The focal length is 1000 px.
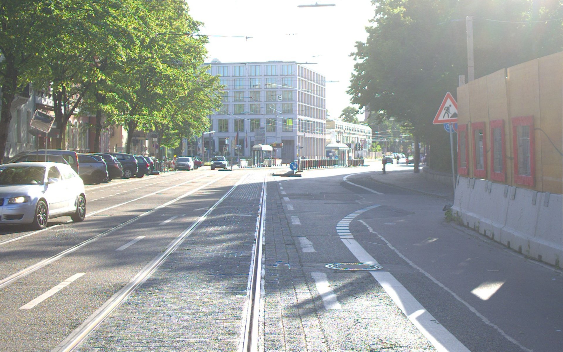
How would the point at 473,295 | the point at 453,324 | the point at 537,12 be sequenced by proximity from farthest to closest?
1. the point at 537,12
2. the point at 473,295
3. the point at 453,324

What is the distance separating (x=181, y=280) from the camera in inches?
465

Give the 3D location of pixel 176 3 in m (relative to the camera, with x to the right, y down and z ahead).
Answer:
(-5.27, -8.52, 51.18)

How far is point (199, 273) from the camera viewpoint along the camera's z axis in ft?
40.9

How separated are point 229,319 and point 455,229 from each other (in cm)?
1111

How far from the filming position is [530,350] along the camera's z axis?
7.78m

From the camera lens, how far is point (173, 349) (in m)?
7.61

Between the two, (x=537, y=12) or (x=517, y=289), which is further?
(x=537, y=12)

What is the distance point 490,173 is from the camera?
20092 millimetres

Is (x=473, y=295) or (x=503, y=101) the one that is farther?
(x=503, y=101)

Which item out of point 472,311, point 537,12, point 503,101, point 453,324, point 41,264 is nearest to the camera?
point 453,324

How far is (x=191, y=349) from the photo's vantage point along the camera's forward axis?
25.2 ft

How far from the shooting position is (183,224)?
68.0 ft

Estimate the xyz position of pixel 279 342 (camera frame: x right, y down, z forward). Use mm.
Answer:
(-1, 1359, 8086)

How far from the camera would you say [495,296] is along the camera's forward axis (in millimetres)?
10688

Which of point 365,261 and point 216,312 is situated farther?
point 365,261

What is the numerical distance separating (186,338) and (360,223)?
1290 centimetres

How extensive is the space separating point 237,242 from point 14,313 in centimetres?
740

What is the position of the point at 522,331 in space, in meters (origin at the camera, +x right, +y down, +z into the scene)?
(2.09, 1.36, 8.65)

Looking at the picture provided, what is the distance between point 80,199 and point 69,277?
10809mm

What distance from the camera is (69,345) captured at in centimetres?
789

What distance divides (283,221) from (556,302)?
11.3 metres

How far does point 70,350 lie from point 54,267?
5744 mm
